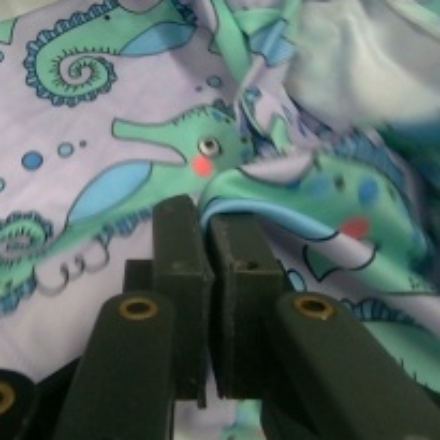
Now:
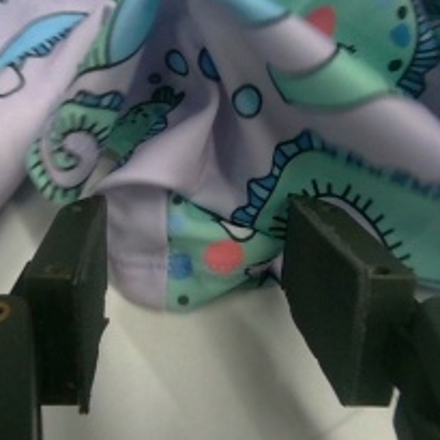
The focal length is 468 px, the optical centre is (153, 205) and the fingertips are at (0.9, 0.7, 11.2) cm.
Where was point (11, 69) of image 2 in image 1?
[99, 244]
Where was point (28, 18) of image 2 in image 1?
[105, 163]
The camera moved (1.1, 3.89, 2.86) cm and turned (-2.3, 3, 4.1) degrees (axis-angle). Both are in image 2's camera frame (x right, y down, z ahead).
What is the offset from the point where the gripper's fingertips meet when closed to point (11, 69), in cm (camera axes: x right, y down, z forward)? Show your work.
In image 1: (99, 244)
Lens distortion: small
Without the rotation = (99, 244) rotated by (2.3, -3, -4.1) degrees = (76, 230)
Disparity in y = 230 - 69 = 161 px
Pixels from centre = 230 - 205 = 25 px
Depth = (focal length * move down - pixels from centre * move ahead) / disparity = (468 * 3.89 - 25 * 2.86) / 161 = (1820.52 - 71.5) / 161 = 1749.02 / 161 = 10.9 cm
Right of the camera = (x - centre x) * depth / focal length = (11 - 153) * 10.9 / 468 = -3.3 cm
Down from the camera = (y - centre y) * depth / focal length = (69 - 205) * 10.9 / 468 = -3.2 cm
From the fingertips = (right, down, depth) - fingertips = (-3.3, -3.2, 10.9) - (0.9, 0.7, 11.2) = (-4.2, -3.9, -0.3) cm
Between the fingers? no
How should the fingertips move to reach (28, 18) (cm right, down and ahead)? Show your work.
In image 1: (105, 163)
Lens distortion: small
Without the rotation = (105, 163) rotated by (2.3, -3, -4.1) degrees = (76, 148)
Disparity in y = 148 - 18 = 130 px
Pixels from centre = 148 - 205 = -57 px
Depth = (focal length * move down - pixels from centre * move ahead) / disparity = (468 * 3.89 - (-57) * 2.86) / 130 = (1820.52 - (-163.02)) / 130 = 1983.54 / 130 = 15.3 cm
Right of the camera = (x - centre x) * depth / focal length = (28 - 153) * 15.3 / 468 = -4.1 cm
Down from the camera = (y - centre y) * depth / focal length = (18 - 205) * 15.3 / 468 = -6.1 cm
From the fingertips = (right, down, depth) - fingertips = (-4.1, -6.1, 15.3) - (0.9, 0.7, 11.2) = (-5.0, -6.8, 4.1) cm
Between the fingers? no
